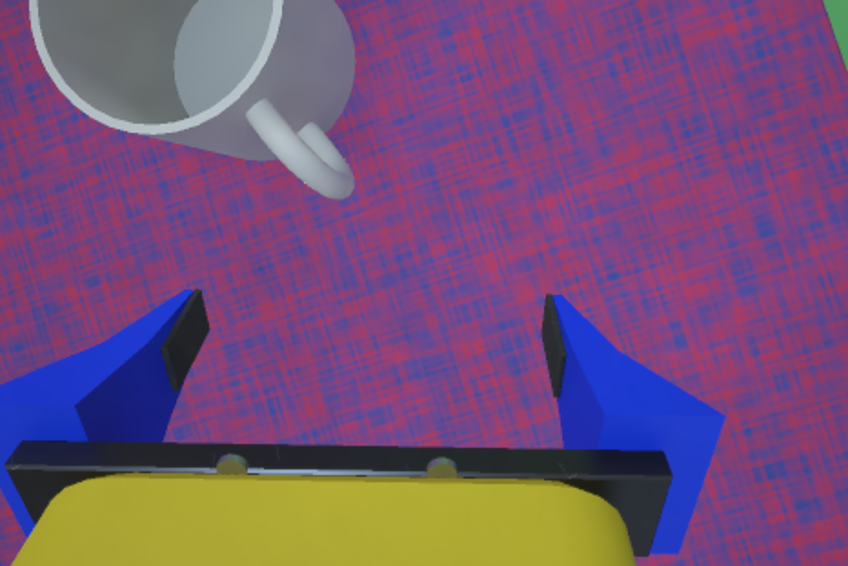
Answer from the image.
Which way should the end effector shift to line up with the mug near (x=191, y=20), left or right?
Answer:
Left.
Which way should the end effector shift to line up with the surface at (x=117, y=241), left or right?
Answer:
Left.
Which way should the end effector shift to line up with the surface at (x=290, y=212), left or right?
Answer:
Left.
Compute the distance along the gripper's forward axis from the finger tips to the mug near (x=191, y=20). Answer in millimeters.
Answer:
164 millimeters.
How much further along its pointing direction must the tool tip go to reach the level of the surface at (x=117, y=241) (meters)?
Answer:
0.123 meters.
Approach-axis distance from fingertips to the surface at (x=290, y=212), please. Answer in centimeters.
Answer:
12.1 centimeters.
